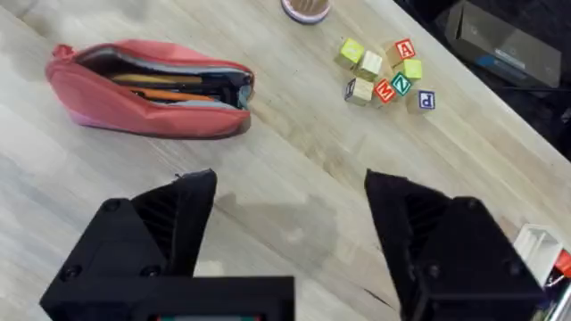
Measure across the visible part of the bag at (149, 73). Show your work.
Real size: about 10.9 cm
Edge pixels: (142, 133), (154, 41)
Apparent size = sqrt((154 - 142)^2 + (133 - 41)^2) = 93 px
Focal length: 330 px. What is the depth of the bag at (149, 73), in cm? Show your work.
Distance from the camera = focal length * real size / apparent size = 330 * 10.9 / 93 = 38.7 cm
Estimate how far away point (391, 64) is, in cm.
53.8
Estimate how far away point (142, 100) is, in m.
0.353
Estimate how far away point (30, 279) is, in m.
0.377
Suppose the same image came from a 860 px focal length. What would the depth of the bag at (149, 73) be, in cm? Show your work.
Distance from the camera = focal length * real size / apparent size = 860 * 10.9 / 93 = 100.8 cm
